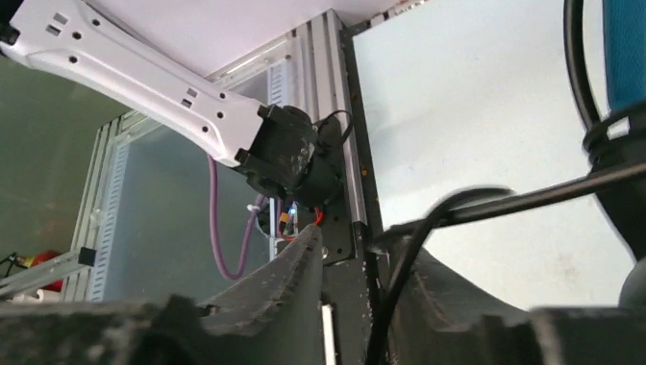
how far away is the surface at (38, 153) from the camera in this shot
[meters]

Roughly 1.458 meters.

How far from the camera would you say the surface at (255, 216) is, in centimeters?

Roughly 56.6 centimeters.

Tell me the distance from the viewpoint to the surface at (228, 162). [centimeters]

Roughly 39.9 centimeters.

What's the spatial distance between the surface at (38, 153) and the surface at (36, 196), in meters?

Roughly 0.174 meters.

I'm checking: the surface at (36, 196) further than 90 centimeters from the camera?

Yes.

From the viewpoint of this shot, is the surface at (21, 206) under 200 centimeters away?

Yes.

